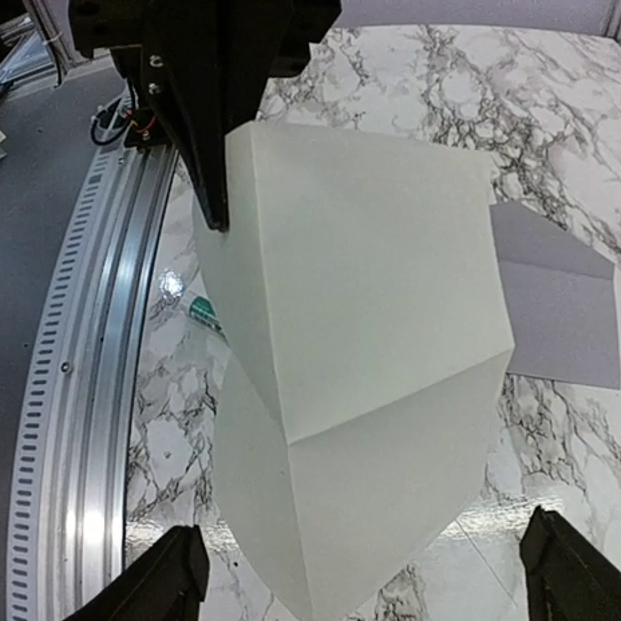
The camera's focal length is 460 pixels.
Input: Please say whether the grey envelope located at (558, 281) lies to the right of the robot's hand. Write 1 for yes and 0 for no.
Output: 1
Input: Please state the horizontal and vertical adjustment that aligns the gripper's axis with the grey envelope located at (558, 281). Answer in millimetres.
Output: It's 194 mm right and 56 mm down in the gripper's frame.
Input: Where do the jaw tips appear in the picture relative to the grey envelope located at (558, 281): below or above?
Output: The jaw tips appear below the grey envelope located at (558, 281) in the picture.
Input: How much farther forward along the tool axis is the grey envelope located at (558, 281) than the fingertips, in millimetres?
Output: Around 312 mm forward.
